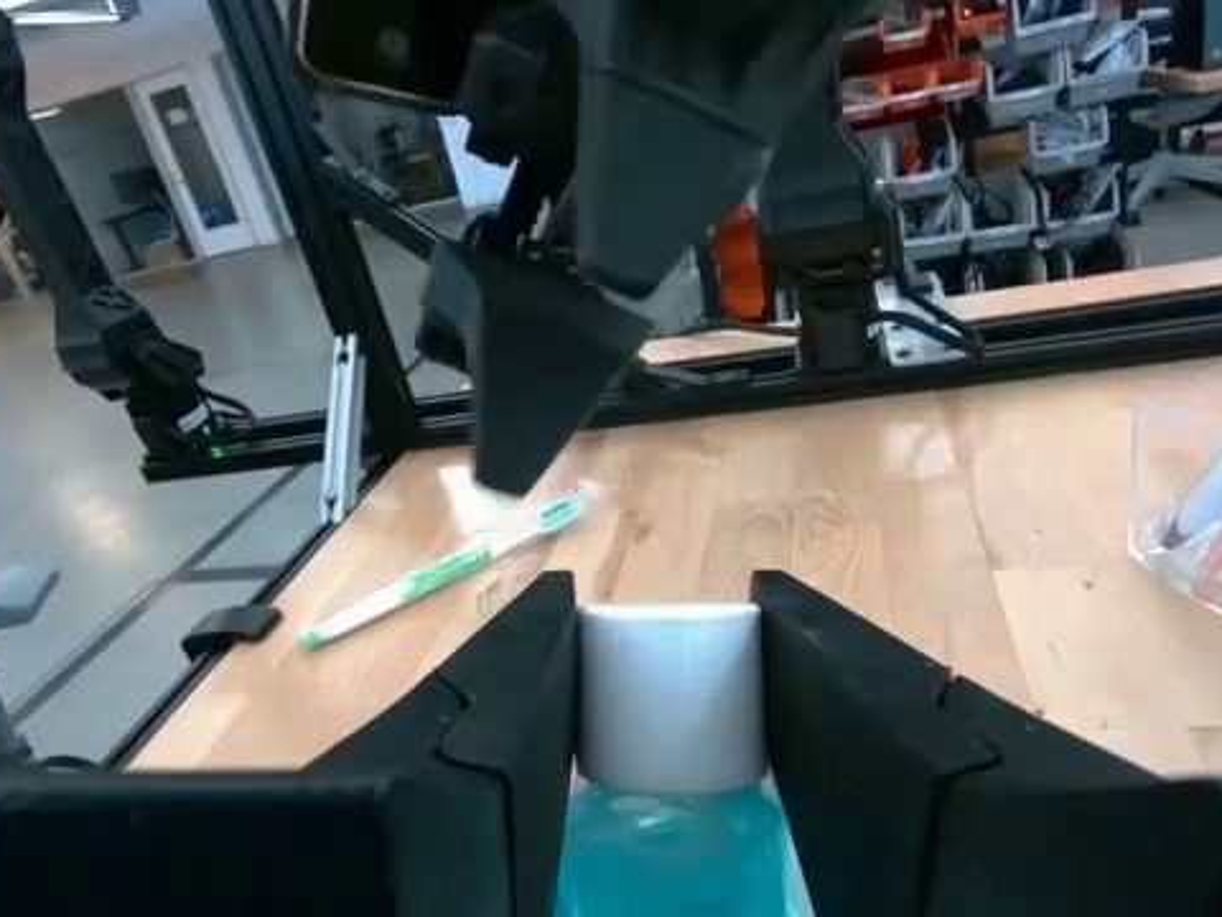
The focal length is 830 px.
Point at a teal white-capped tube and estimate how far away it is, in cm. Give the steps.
Location: (563, 510)
Edge pixels: (299, 640), (594, 497)
Apparent size = sqrt((594 - 299)^2 + (640 - 497)^2) = 328 px
Physical size ≈ 20.3 cm
Depth = focal length * physical size / apparent size = 830 * 20.3 / 328 = 51.4 cm
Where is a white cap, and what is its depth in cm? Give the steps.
Location: (670, 709)
Edge pixels: (670, 608), (673, 794)
Apparent size = sqrt((673 - 670)^2 + (794 - 608)^2) = 186 px
Physical size ≈ 2.1 cm
Depth = focal length * physical size / apparent size = 830 * 2.1 / 186 = 9.4 cm
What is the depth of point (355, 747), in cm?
6.2
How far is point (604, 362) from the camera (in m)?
0.20
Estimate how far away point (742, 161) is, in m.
0.14
